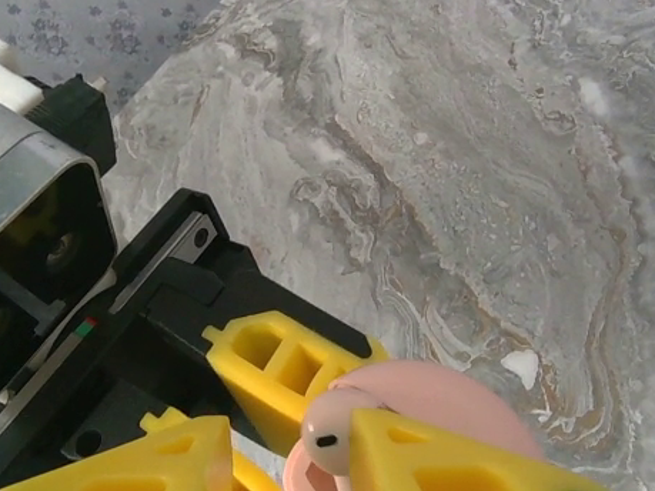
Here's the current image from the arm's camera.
I want to know how far point x=287, y=411 is from the camera. (Unit: centimetres) 12.5 centimetres
Is the distance from the camera to point x=307, y=216 smaller than the distance from the camera to point x=628, y=451? Write 1 for yes and 0 for no. 0
Give me the depth of point x=470, y=414. (Unit: centimetres) 10.8 centimetres
Which object has the greater depth, point x=140, y=353 or point x=294, y=281? point x=294, y=281
What's the depth of point x=587, y=234 in this frame, in centimetres? 33.3 centimetres
